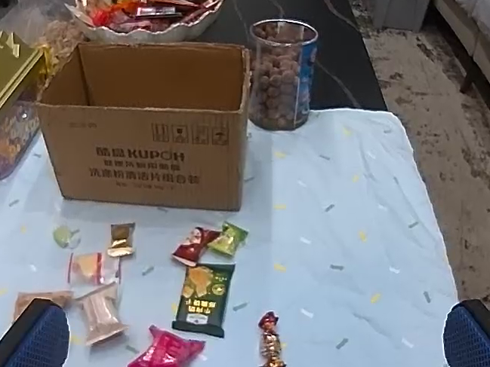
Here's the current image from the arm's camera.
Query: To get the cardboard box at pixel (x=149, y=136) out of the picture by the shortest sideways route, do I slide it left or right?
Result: Left.
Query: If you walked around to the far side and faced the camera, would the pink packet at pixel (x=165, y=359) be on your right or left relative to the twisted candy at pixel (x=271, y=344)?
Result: Right.
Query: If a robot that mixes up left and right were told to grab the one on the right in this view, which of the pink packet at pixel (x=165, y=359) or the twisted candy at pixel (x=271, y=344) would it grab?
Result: The pink packet.
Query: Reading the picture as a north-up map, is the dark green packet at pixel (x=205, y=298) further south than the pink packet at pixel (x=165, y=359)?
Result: No.
